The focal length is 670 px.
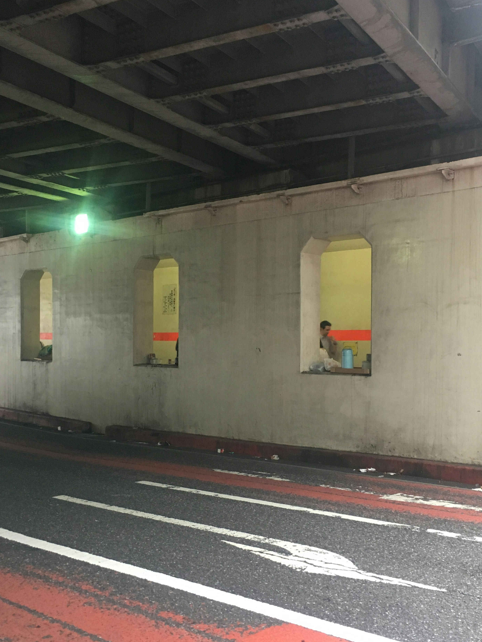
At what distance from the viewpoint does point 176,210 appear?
45.5 ft

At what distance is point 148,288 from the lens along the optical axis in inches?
604

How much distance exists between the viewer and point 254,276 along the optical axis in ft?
42.0

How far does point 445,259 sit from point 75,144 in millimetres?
6458

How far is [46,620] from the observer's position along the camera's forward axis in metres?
4.35

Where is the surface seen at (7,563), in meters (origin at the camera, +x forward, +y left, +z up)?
(5.51, 1.97, -2.04)

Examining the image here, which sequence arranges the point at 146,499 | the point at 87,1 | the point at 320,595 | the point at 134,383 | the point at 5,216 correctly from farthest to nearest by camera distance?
the point at 5,216 > the point at 134,383 > the point at 146,499 > the point at 87,1 > the point at 320,595

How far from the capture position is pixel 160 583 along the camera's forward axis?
5074 mm

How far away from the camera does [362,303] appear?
1673cm

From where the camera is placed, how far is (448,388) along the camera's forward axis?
10.5 meters

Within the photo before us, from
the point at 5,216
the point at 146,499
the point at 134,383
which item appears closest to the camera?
the point at 146,499

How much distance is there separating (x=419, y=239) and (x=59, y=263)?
9.33m

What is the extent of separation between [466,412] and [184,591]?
6.61m

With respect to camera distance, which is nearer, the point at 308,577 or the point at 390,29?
the point at 308,577

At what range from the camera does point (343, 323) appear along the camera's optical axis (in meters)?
17.1

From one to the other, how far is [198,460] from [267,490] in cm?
265

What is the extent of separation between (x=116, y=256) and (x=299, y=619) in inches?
465

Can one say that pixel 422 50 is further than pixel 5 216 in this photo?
No

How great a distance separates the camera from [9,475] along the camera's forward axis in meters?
9.41

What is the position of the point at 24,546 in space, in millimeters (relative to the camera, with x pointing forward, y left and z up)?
(6011, 1989, -2069)

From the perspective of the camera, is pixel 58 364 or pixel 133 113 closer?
pixel 133 113

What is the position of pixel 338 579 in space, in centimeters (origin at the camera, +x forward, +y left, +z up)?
(524, -76, -204)

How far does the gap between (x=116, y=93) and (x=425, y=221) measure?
508 cm
